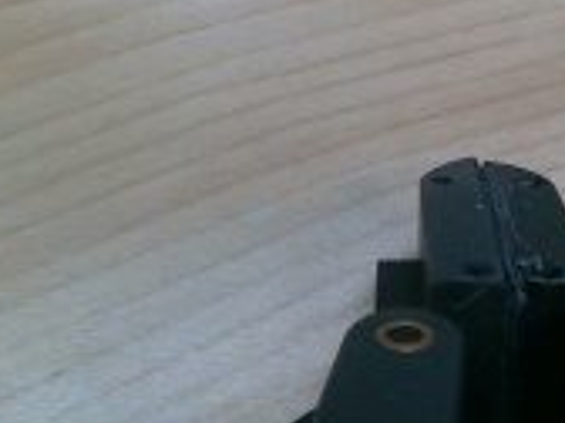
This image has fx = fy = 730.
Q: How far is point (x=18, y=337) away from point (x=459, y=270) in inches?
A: Measured point to point, point (x=18, y=337) and point (x=459, y=270) are 2.3 in apart.
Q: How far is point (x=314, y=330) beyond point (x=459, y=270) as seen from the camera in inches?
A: Point (x=314, y=330) is more remote from the camera than point (x=459, y=270) by 1.1 in.
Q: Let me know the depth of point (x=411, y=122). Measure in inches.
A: The estimated depth of point (x=411, y=122) from the camera is 4.8 in.
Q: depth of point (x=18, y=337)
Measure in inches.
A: The distance between the lens and point (x=18, y=337) is 4.0 in.
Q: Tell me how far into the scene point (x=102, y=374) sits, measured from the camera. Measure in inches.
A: The distance between the lens and point (x=102, y=374) is 3.9 in.
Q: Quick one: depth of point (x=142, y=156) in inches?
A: From the viewpoint of this photo, point (x=142, y=156) is 4.6 in away.
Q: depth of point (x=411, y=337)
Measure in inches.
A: Point (x=411, y=337) sits 2.8 in from the camera.
